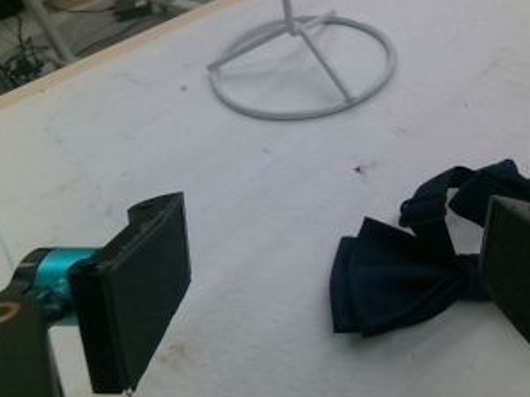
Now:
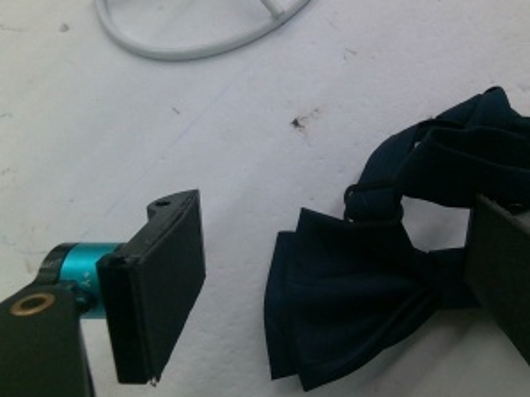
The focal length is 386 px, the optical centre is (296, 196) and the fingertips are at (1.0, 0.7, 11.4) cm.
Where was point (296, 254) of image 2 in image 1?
[357, 249]
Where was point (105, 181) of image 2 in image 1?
[204, 190]
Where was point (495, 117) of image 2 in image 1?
[507, 174]
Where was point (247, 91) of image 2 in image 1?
[322, 145]
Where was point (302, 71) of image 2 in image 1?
[364, 137]
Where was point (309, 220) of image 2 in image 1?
[370, 225]
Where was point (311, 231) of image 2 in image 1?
[370, 232]
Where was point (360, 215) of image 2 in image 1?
[413, 219]
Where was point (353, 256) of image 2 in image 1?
[402, 251]
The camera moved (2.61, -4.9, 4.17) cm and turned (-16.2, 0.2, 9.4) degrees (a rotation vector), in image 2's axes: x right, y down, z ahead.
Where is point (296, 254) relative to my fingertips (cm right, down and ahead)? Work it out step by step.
Match in image 1: (357, 249)
Lens distortion: small
With the camera's turn undone = (357, 249) rotated by (16.2, -0.2, -9.4) degrees = (355, 129)
Disparity in y = 129 - 254 = -125 px
Pixels from centre = 129 - 196 = -67 px
Depth = (focal length * move down - pixels from centre * move ahead) / disparity = (386 * (-4.9) - (-67) * 4.17) / (-125) = (-1891.4 - (-279.39)) / (-125) = -1612.01 / (-125) = 12.9 cm
Right of the camera = (x - centre x) * depth / focal length = (296 - 296) * 12.9 / 386 = 0.0 cm
Down from the camera = (y - centre y) * depth / focal length = (254 - 196) * 12.9 / 386 = 1.9 cm
From the fingertips = (right, down, depth) - fingertips = (0.0, 1.9, 12.9) - (1.0, 0.7, 11.4) = (-1.0, 1.2, 1.5) cm
Between the fingers? maybe
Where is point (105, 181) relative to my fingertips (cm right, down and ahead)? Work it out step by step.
Match in image 1: (204, 190)
Lens distortion: small
With the camera's turn undone = (204, 190) rotated by (16.2, -0.2, -9.4) degrees = (190, 94)
Disparity in y = 94 - 181 = -87 px
Pixels from centre = 94 - 196 = -102 px
Depth = (focal length * move down - pixels from centre * move ahead) / disparity = (386 * (-4.9) - (-102) * 4.17) / (-87) = (-1891.4 - (-425.34)) / (-87) = -1466.06 / (-87) = 16.9 cm
Right of the camera = (x - centre x) * depth / focal length = (105 - 296) * 16.9 / 386 = -8.4 cm
Down from the camera = (y - centre y) * depth / focal length = (181 - 196) * 16.9 / 386 = -0.7 cm
From the fingertips = (right, down, depth) - fingertips = (-8.4, -0.7, 16.9) - (1.0, 0.7, 11.4) = (-9.4, -1.4, 5.5) cm
Between the fingers? no
